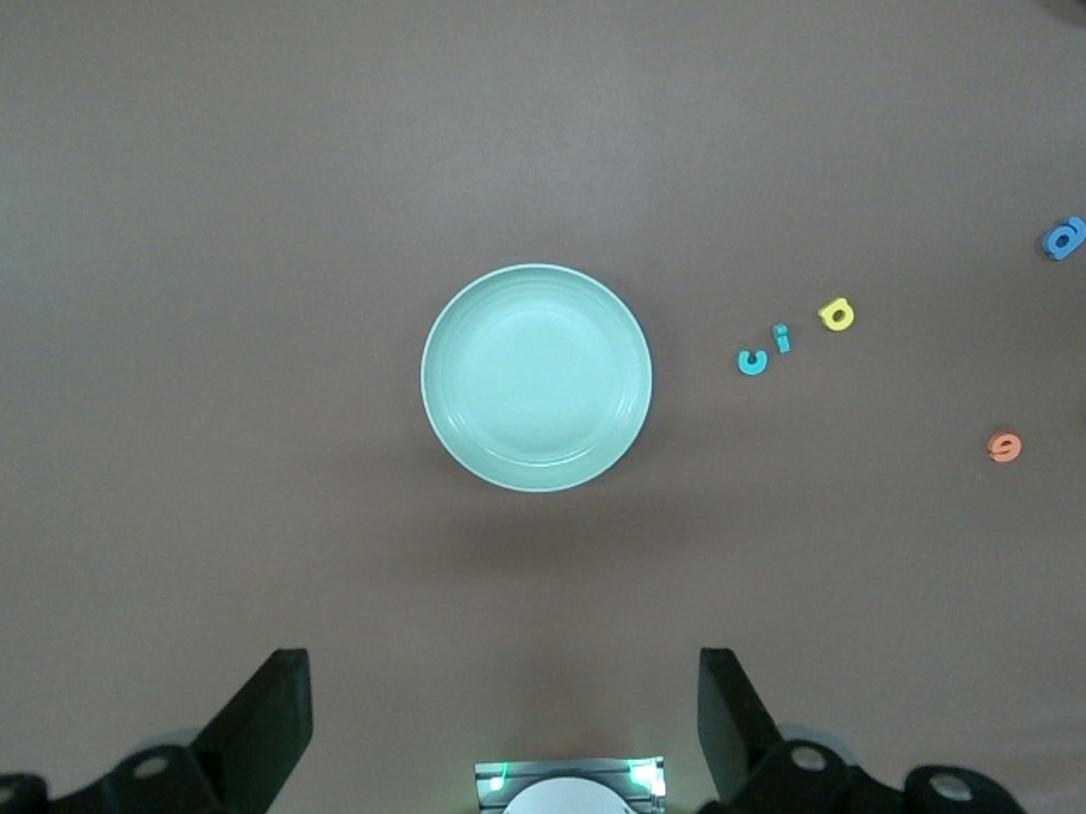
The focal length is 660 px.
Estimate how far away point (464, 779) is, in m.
0.682
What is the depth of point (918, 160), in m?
0.542
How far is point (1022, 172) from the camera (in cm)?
54.2
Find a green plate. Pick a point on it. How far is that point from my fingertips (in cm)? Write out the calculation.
Where the fingertips would meet: at (507, 662), depth ≈ 16.4 cm
Green plate: at (537, 365), depth ≈ 58.1 cm
Forward = object depth - fingertip depth = 58.1 - 16.4 = 41.7 cm
Right of the fingertips ≈ 0.0 cm
Down from the fingertips ≈ -10.5 cm
Total distance = √(forward² + right² + down²) = √(41.7² + 0.0² + (-10.5)²) = 43.0 cm
